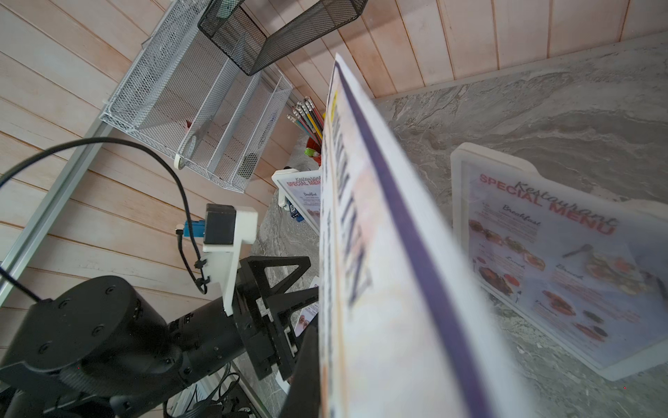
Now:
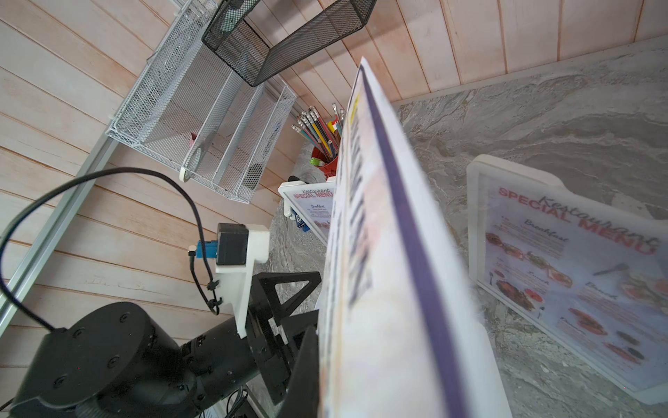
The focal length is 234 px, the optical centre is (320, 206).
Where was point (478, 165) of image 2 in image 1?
[460, 152]
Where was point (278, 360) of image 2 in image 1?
[263, 337]
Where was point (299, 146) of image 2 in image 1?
[295, 138]
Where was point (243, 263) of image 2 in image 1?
[231, 243]
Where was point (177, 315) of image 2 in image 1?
[171, 301]
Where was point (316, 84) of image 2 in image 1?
[313, 75]
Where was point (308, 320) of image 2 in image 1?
[296, 299]
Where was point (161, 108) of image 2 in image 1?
[156, 94]
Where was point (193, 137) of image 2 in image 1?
[188, 124]
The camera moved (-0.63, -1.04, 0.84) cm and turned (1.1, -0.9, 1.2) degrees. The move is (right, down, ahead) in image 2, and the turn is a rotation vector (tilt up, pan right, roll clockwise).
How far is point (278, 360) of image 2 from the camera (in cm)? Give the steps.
Same point in image 1: (263, 337)
Lens distortion: small, but non-square pixels can throw off triangulation
Estimated depth ≈ 19.5 cm
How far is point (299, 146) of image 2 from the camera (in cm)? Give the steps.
Same point in image 1: (295, 138)
Lens distortion: small
Without the rotation = (295, 138) rotated by (-1.1, 0.9, -1.2) degrees = (297, 143)
Disparity in y = 143 - 146 = -3 px, too small to triangulate
Estimated depth ≈ 82.3 cm
